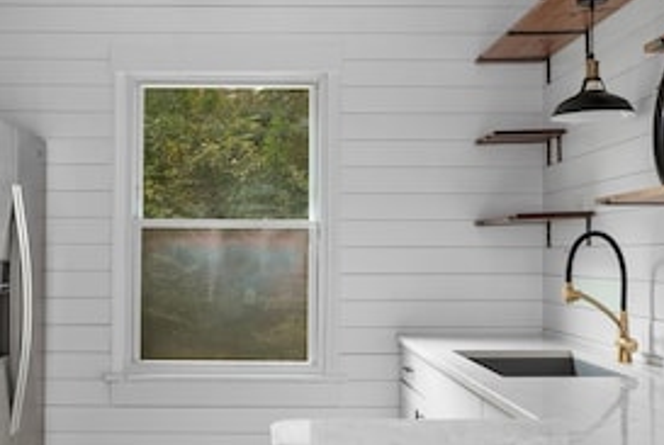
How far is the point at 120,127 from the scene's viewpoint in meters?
4.26

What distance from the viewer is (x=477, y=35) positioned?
4.33 m

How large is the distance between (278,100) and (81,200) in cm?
101

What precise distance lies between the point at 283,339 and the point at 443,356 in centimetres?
121

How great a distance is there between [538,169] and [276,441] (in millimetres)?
3026

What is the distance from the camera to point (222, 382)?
4.28 meters

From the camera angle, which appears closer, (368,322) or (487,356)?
(487,356)

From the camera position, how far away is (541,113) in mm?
4327

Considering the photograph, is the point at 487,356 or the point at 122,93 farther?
the point at 122,93

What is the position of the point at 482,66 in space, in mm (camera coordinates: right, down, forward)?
(681, -701, 4331)

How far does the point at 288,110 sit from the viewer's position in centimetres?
439

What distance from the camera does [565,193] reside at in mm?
4020

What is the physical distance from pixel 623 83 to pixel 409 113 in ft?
3.67

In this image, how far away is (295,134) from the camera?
4389 millimetres

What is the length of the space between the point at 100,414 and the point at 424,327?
5.02 feet

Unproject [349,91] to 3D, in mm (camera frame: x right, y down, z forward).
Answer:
(75, -591, 4306)

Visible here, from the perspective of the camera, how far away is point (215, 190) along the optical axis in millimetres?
4387

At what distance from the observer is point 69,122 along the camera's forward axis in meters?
4.26

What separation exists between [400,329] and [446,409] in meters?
1.14

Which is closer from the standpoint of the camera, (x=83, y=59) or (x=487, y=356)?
(x=487, y=356)

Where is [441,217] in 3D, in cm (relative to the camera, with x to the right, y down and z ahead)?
(50, -2, 432)
